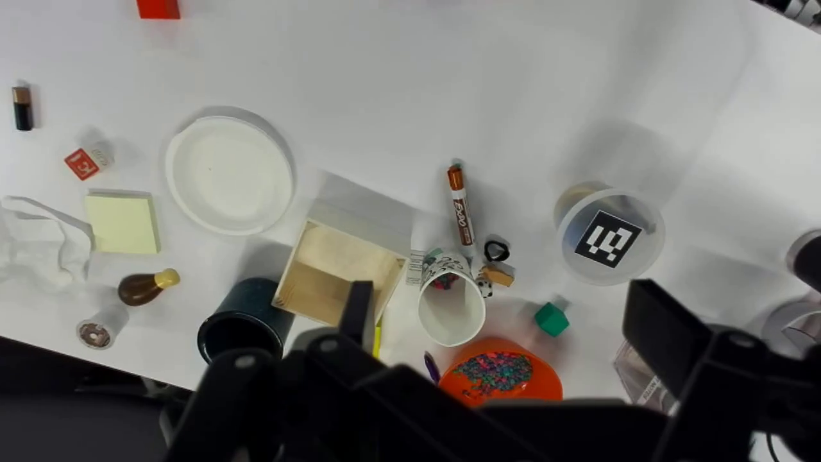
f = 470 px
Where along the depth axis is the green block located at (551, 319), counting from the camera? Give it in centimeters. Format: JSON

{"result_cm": 64}

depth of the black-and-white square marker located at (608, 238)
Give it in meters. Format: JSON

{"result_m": 0.53}

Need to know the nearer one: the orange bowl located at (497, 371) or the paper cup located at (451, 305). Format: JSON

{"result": "paper cup"}

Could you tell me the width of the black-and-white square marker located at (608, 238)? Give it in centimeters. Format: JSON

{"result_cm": 6}

